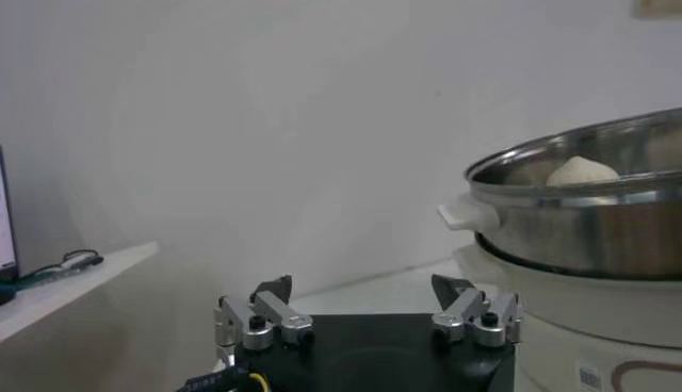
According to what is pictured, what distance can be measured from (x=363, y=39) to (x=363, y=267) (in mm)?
443

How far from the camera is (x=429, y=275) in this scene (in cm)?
66.8

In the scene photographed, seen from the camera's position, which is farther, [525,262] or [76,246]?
[76,246]

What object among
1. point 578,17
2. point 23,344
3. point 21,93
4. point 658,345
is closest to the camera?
point 658,345

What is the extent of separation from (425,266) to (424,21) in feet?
1.53

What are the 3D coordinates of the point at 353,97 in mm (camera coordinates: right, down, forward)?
(17, -192, 660)

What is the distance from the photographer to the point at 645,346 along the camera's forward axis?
0.25m

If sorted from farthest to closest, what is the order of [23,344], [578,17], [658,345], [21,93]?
[23,344] > [21,93] > [578,17] > [658,345]

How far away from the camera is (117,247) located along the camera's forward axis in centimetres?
73.3

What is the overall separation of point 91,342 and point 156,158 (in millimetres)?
457

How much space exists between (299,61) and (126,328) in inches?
27.07

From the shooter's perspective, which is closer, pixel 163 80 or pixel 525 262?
pixel 525 262

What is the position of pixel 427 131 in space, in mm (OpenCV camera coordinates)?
(159, -129, 668)

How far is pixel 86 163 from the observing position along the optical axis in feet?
2.30

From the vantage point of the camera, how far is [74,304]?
76.3cm

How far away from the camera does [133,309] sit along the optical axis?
0.76m

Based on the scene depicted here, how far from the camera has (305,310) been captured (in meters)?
0.67

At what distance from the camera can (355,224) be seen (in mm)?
710

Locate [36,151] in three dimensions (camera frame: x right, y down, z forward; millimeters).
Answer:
(-621, -96, 699)

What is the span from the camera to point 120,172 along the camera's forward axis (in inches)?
27.62

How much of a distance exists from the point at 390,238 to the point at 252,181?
0.30 m

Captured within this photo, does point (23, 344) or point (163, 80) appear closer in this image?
point (163, 80)

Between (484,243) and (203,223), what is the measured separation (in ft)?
1.84
